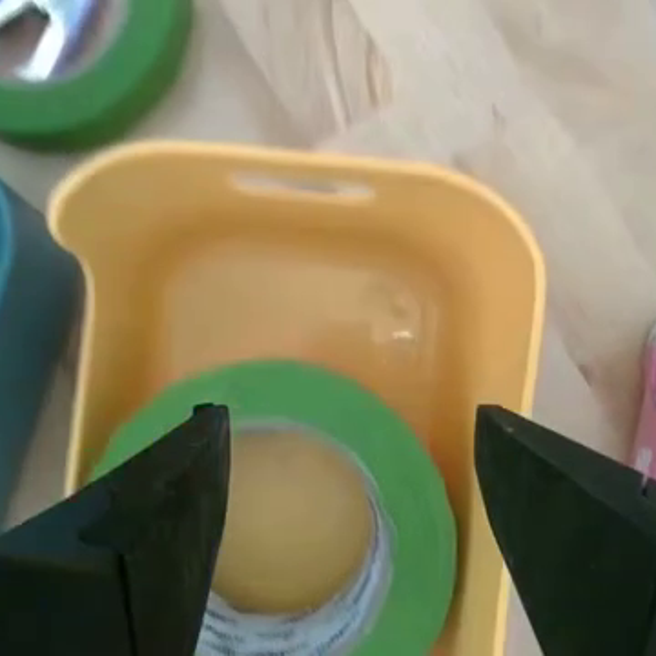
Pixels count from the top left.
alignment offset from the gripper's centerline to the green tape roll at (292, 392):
left 1 cm; down 2 cm
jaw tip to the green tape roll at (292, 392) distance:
7 cm
